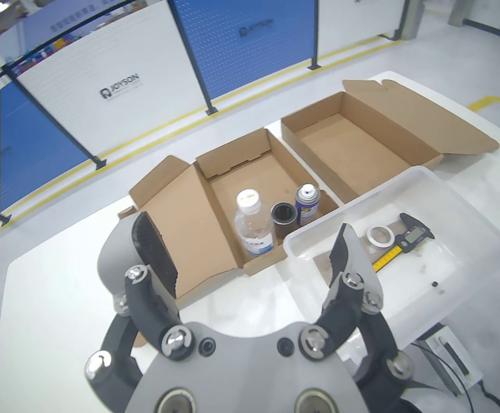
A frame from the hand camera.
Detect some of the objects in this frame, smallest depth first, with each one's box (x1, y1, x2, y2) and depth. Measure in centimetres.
clear plastic bottle: [234, 189, 276, 257]; 27.5 cm
translucent plastic bin: [284, 166, 500, 348]; 31.0 cm
blue spray can: [295, 184, 320, 226]; 32.8 cm
white tape roll: [366, 225, 395, 249]; 36.0 cm
black cylindrical can: [271, 202, 298, 239]; 37.6 cm
open cardboard box: [129, 129, 318, 306]; 42.7 cm
open cardboard box: [282, 80, 499, 203]; 50.5 cm
white partition panel: [19, 2, 205, 154]; 173.8 cm
blue partition panel: [174, 0, 314, 99]; 187.8 cm

